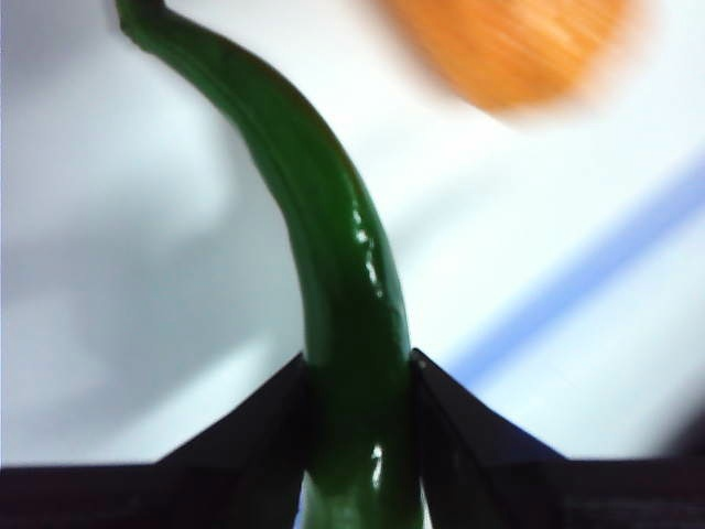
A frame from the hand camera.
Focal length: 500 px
<question>What's farther from the viewpoint: the glossy dark green cucumber at pixel column 331, row 265 or the point at column 638, row 112?</question>
<answer>point at column 638, row 112</answer>
<question>What is the Euclidean distance between the point at column 54, row 317 and the glossy dark green cucumber at pixel column 331, row 265? Report lengths in mm.</question>
<answer>89</answer>
<question>Could you work out the distance between the point at column 336, row 433 and the point at column 638, row 112? Report lengths in mm.</question>
<answer>170</answer>
